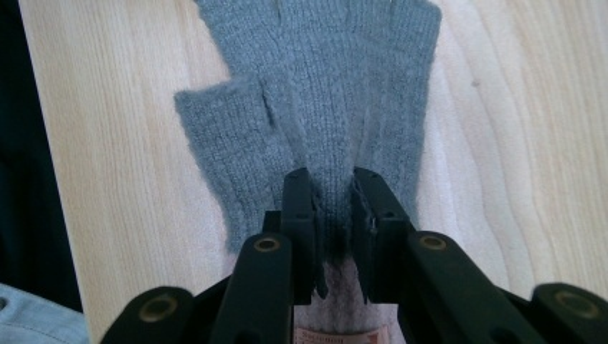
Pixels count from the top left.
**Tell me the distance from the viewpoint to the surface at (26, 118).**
170 mm

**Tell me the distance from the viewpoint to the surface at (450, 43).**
163 mm

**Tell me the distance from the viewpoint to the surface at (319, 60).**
116 mm

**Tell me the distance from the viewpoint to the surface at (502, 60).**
164 mm

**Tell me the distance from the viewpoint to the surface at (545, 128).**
165 mm

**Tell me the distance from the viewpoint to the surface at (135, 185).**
167 mm

